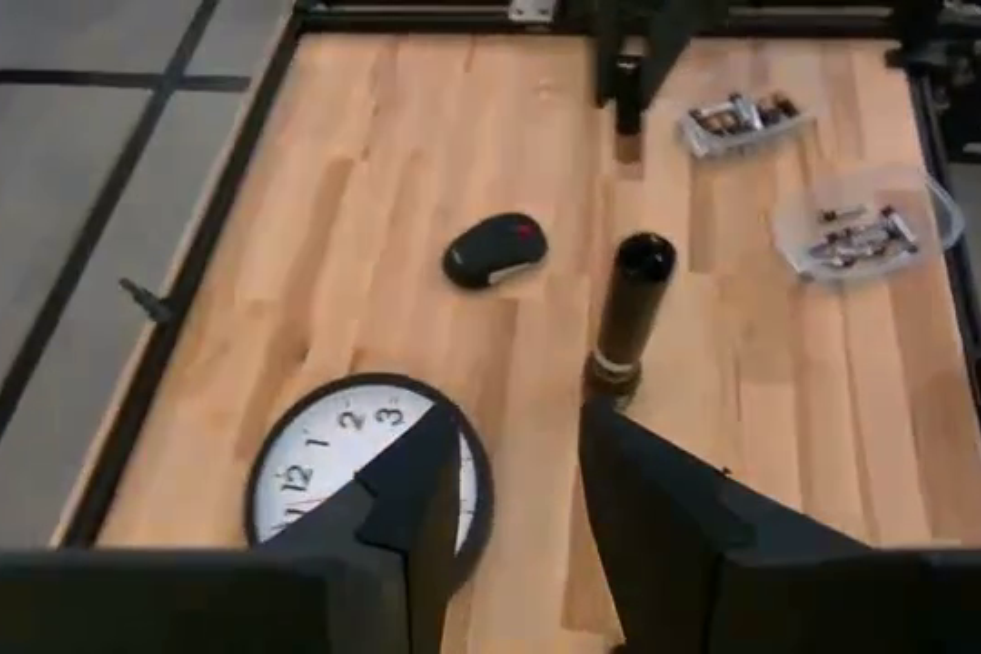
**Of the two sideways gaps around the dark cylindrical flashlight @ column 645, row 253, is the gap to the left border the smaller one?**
No

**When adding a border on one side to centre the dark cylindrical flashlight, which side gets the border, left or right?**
Right

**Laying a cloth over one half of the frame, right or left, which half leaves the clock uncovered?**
Right

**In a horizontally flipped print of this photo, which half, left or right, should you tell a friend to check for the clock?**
Right

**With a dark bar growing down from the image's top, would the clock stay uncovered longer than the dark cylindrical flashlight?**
Yes

